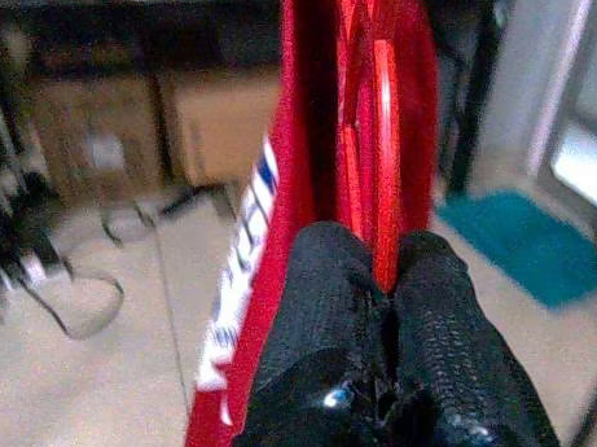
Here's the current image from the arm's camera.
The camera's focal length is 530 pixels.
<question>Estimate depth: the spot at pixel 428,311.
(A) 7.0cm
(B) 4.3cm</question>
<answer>A</answer>
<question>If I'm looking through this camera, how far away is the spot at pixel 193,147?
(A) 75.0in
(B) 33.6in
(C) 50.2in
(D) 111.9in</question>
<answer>C</answer>
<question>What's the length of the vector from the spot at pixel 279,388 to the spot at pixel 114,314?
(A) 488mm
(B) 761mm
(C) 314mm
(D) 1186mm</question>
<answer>D</answer>
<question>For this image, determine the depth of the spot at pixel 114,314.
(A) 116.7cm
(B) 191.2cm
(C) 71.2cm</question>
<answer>A</answer>
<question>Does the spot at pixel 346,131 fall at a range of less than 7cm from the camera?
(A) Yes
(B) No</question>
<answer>B</answer>
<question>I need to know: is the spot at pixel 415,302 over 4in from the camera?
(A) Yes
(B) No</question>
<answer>B</answer>
